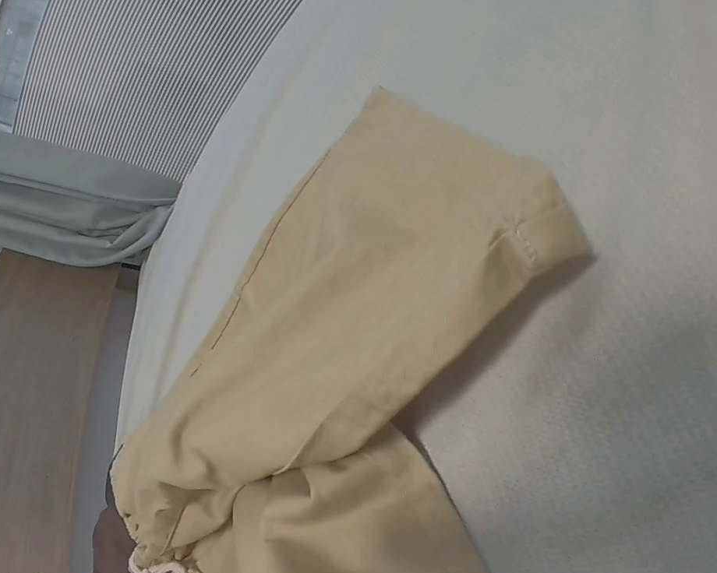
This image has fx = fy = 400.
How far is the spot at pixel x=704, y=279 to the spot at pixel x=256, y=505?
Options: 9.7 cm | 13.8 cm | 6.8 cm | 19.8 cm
19.8 cm
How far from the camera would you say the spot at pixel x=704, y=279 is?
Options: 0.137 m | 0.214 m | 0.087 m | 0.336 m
0.087 m
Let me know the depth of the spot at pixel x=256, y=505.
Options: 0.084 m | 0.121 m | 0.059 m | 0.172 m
0.172 m
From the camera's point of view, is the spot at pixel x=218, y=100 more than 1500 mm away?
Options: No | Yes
No
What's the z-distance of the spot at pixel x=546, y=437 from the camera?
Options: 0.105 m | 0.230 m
0.105 m
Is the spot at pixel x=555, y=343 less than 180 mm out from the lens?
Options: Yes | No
Yes
